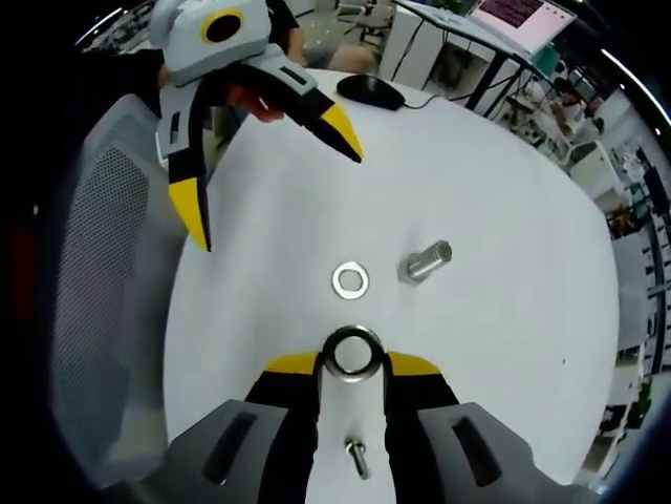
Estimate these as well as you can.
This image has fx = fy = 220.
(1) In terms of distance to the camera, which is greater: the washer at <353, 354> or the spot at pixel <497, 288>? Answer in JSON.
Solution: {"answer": "spot at pixel <497, 288>"}
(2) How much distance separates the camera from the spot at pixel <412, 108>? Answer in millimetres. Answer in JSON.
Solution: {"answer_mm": 304}
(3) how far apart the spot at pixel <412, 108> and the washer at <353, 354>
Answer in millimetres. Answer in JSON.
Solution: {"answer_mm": 375}
